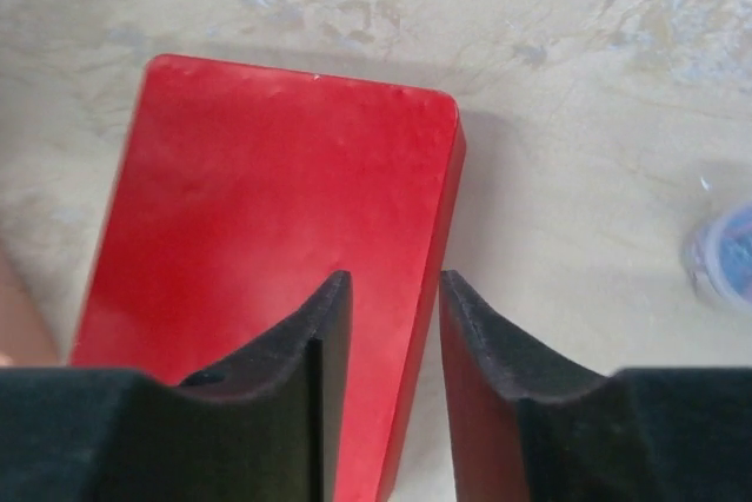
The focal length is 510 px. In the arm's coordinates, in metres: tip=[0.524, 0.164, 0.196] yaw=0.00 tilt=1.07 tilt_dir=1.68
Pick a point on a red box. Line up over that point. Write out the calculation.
Red box: pixel (288, 184)
Where the gripper would land: (453, 297)
Error right in the image ≈ -0.085 m
Error up in the image ≈ 0.062 m
Image right, in the arm's axes = (cos(yaw), sin(yaw)) = (cos(0.00), sin(0.00)) = (1.000, 0.000)
Image up, in the arm's axes = (-sin(yaw), cos(yaw)) = (0.000, 1.000)
Move = error right × image right + error up × image up = -0.085 × (1.000, 0.000) + 0.062 × (0.000, 1.000) = (-0.085, 0.062) m
Goal = tip + move = (0.524, 0.164) + (-0.085, 0.062) = (0.439, 0.226) m
Distance to move = √((-0.085)² + 0.062²) = 0.105 m
Already lined up (within 0.02 m)? 0.105 ≥ 0.02, so no
